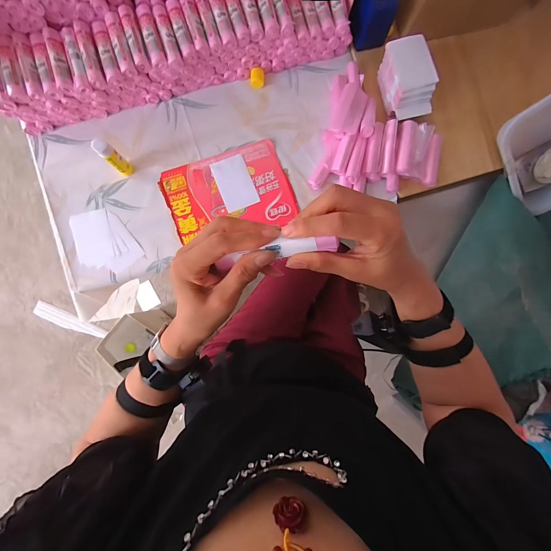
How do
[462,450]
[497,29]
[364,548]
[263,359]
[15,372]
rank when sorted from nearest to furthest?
[364,548] → [462,450] → [263,359] → [497,29] → [15,372]

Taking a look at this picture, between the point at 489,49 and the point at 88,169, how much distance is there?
100.7 centimetres

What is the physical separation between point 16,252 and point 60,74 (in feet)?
3.177

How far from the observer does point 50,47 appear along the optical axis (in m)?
0.517

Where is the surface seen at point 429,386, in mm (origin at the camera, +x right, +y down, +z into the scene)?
(199, 143, 342)

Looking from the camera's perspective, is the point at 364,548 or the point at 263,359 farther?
the point at 263,359

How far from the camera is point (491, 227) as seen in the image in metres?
0.640

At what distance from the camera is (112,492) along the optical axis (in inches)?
8.47

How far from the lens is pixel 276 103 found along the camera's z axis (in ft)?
2.127

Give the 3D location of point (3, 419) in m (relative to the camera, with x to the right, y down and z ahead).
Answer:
(-1.096, 0.583, 1.070)

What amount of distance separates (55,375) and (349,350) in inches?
47.73

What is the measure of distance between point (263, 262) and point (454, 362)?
244 mm

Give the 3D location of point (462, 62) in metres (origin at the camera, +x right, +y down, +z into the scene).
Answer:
(0.471, -0.535, 0.667)

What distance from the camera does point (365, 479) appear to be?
211 millimetres

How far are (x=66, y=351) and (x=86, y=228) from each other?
79.5cm

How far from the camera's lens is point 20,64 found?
510mm

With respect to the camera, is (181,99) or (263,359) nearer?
(263,359)

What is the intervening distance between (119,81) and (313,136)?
1.392 ft

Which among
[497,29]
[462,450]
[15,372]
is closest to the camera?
[462,450]

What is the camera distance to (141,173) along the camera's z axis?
610 millimetres

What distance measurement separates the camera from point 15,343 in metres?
1.103

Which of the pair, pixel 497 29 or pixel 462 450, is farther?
pixel 497 29

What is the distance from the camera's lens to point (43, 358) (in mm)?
1104
